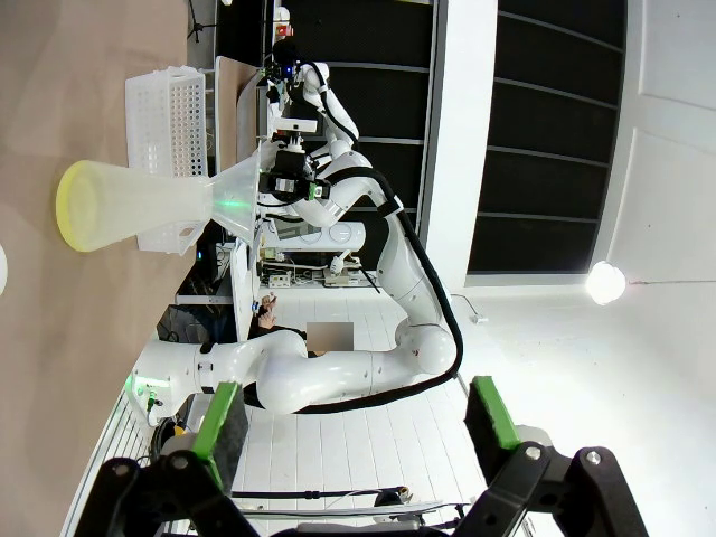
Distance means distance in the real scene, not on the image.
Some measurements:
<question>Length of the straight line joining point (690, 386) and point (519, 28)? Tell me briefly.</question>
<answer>The straight-line distance between point (690, 386) and point (519, 28) is 14.9ft.</answer>
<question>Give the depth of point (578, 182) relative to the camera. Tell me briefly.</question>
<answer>Looking through the camera, point (578, 182) is about 16.0ft away.</answer>
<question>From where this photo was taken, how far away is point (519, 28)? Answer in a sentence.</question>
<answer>The distance between the camera and point (519, 28) comes out to 12.6ft.</answer>
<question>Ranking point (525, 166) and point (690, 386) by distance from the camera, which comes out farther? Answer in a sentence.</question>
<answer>Comparing point (690, 386) and point (525, 166), the more distant object is point (525, 166).</answer>
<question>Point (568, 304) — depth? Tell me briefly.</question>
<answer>The photo places point (568, 304) at a depth of 16.3ft.</answer>
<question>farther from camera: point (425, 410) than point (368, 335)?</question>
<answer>Nope</answer>
